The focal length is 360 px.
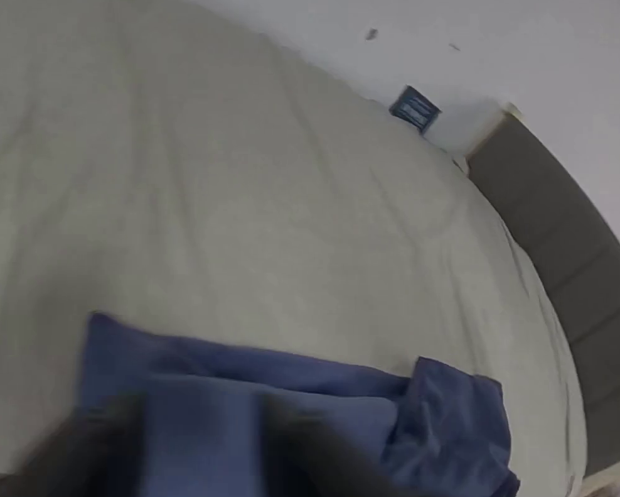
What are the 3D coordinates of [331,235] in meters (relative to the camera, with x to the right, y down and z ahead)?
(0.024, -0.014, 0.400)

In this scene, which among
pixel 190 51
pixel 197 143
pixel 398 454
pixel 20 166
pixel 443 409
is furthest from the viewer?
pixel 190 51

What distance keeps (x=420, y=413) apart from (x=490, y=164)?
1176 millimetres

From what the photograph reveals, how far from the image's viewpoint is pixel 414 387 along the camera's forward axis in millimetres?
297

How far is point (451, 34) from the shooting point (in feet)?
3.46

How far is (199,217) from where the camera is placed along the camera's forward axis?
0.934ft

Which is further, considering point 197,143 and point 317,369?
point 197,143

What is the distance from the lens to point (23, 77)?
0.786 feet

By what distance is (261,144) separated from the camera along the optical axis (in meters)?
0.42

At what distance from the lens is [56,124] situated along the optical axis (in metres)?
0.24

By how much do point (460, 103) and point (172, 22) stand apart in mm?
1099

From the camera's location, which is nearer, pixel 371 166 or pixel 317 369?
pixel 317 369

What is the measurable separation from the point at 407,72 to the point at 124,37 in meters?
1.01

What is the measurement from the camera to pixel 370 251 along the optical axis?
43.7 centimetres

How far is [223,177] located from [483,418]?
14.17 inches

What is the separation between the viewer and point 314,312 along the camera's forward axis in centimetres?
31.1

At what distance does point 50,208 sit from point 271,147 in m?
0.29

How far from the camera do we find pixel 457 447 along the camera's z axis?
289 millimetres

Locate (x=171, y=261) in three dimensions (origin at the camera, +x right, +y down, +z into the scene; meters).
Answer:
(-0.098, 0.010, 0.240)

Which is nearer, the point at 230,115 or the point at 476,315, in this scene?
the point at 230,115

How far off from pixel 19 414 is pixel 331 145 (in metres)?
0.54

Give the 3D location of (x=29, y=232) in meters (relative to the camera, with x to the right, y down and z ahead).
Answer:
(-0.174, -0.009, 0.175)

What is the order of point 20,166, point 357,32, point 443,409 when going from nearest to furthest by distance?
point 20,166 → point 443,409 → point 357,32
